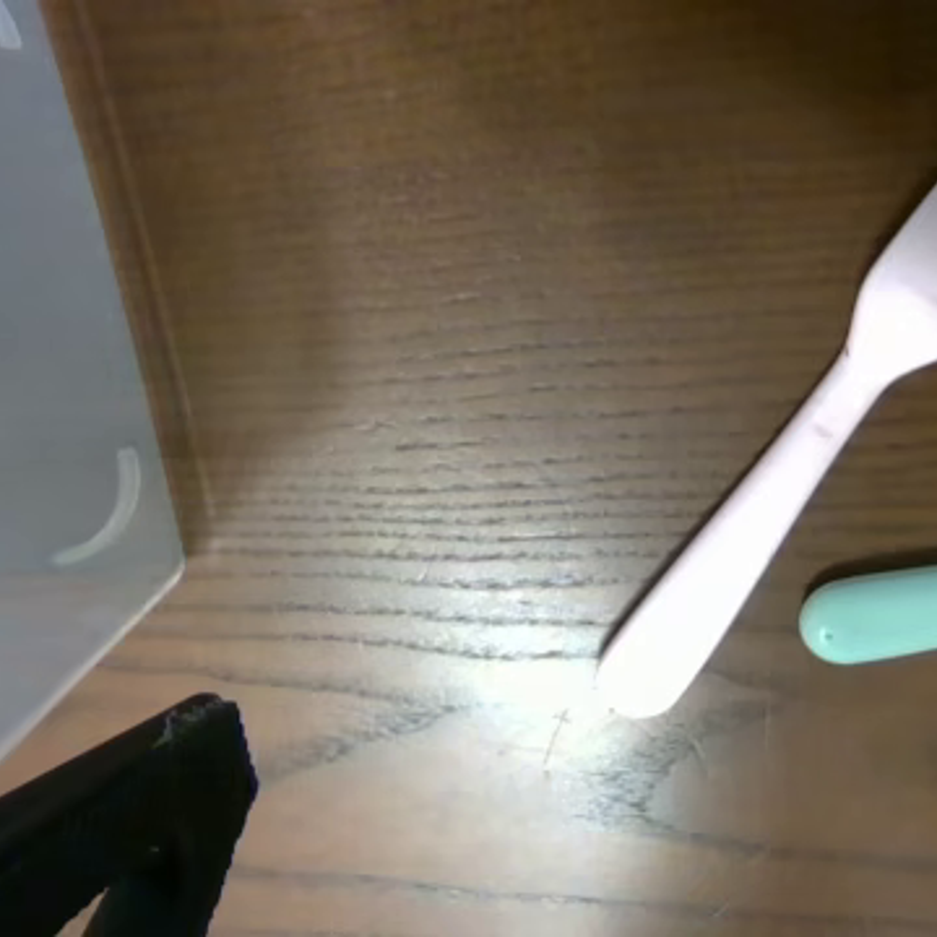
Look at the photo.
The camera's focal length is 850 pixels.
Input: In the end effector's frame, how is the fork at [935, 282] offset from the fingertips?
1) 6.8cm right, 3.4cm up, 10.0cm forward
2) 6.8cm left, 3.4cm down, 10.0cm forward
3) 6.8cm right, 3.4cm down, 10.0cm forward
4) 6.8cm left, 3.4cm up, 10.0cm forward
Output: 1) 6.8cm right, 3.4cm up, 10.0cm forward
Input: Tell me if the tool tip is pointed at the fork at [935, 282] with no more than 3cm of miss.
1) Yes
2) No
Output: 2) No
